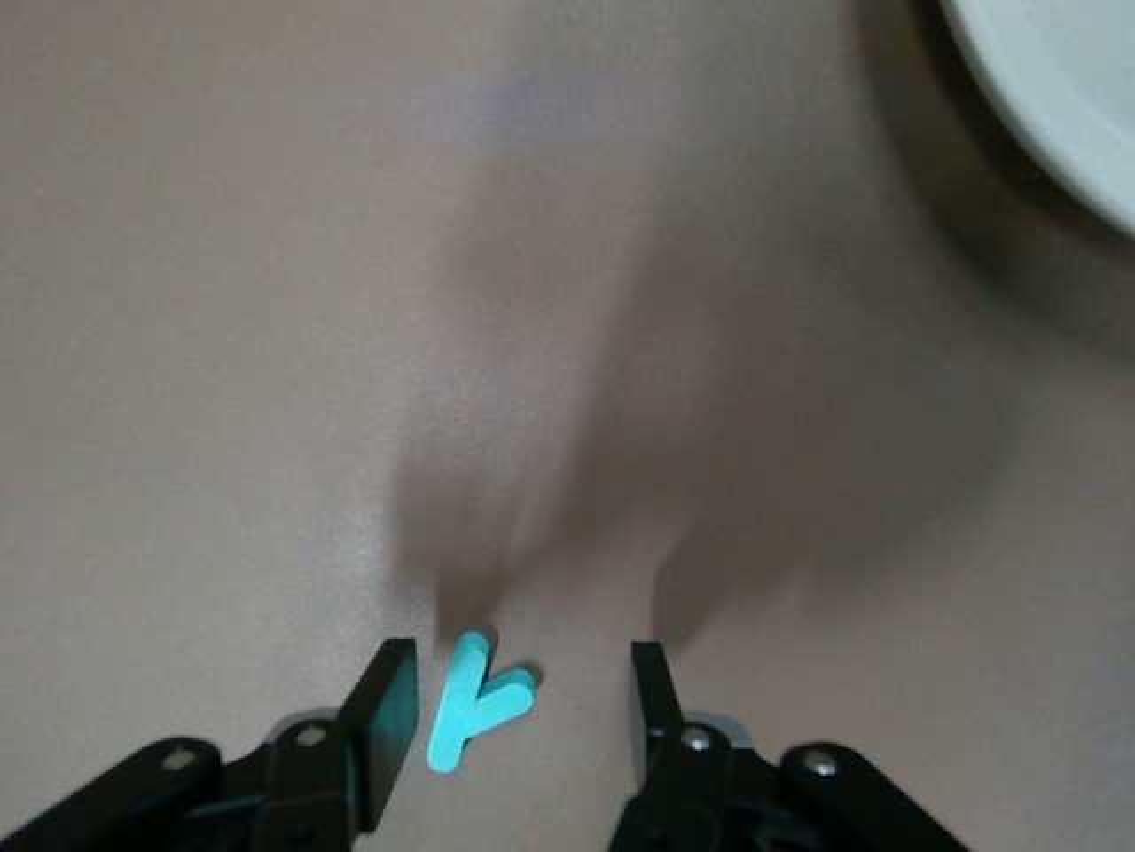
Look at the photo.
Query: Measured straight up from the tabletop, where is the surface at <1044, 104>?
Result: Relative to the tabletop, the height of the surface at <1044, 104> is 23 mm.
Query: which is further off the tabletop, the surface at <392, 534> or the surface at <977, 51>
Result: Of the surface at <392, 534> and the surface at <977, 51>, the surface at <977, 51> is higher.
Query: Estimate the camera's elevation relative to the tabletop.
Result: The lens's height over the tabletop is 168 mm.
